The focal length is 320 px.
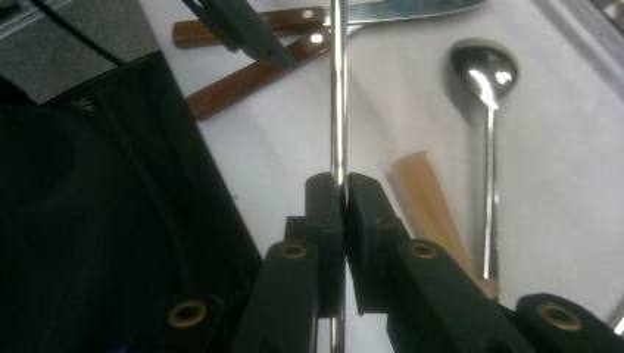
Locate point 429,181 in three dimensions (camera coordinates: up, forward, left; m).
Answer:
(-0.003, 0.166, -0.061)

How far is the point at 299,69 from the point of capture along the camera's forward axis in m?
0.200

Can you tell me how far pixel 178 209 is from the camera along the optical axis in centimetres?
24.2

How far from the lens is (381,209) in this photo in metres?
0.080

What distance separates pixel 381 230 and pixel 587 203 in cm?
16.2

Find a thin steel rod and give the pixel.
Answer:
(336, 88)

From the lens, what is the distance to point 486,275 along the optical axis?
0.517 ft

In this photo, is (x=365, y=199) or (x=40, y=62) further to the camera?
(x=40, y=62)

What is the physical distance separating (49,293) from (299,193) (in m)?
0.157

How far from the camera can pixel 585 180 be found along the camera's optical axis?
17.2cm

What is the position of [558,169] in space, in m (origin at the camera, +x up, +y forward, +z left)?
(0.004, 0.174, -0.136)

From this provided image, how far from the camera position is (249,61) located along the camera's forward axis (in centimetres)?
20.5

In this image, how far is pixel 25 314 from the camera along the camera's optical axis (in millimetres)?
181

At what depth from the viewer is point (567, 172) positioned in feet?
0.569

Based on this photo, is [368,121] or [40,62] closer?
[368,121]

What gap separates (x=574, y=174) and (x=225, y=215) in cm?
22.3

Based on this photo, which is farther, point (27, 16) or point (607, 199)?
point (27, 16)

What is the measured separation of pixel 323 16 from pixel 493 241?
0.161 meters
